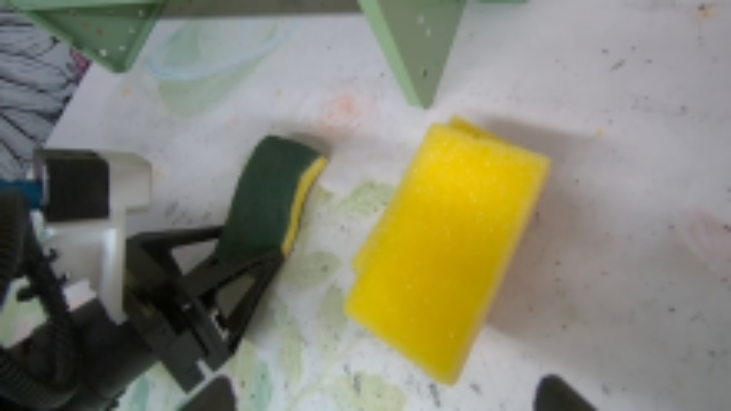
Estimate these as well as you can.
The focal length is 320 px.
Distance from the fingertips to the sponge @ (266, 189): 221mm.
